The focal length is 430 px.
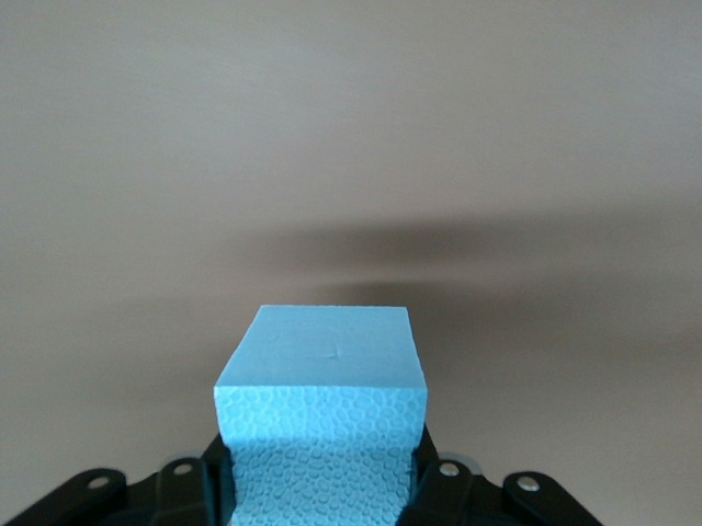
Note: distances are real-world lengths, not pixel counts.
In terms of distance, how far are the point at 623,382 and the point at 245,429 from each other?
1.039 ft

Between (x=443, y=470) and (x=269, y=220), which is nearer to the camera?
(x=443, y=470)

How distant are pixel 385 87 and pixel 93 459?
34.6 centimetres

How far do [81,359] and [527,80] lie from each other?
1.175 feet

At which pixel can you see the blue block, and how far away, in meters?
(319, 421), 0.123 meters

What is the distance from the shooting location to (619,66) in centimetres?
26.3

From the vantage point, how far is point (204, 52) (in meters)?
0.253

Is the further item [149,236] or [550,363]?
[550,363]

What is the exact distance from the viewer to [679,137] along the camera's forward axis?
277 mm

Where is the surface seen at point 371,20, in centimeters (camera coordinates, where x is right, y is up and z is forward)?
(1.0, 14.8, 25.2)

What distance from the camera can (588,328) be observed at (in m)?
0.313

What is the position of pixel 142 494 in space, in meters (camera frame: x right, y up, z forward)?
(-0.055, -0.059, 0.110)

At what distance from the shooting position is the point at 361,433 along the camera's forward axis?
0.124m

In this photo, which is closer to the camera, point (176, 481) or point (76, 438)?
point (176, 481)

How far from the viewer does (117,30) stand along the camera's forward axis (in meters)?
0.247

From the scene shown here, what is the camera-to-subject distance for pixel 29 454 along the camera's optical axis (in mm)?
322

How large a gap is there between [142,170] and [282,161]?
0.295 ft

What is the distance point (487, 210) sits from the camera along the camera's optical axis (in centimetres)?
28.7
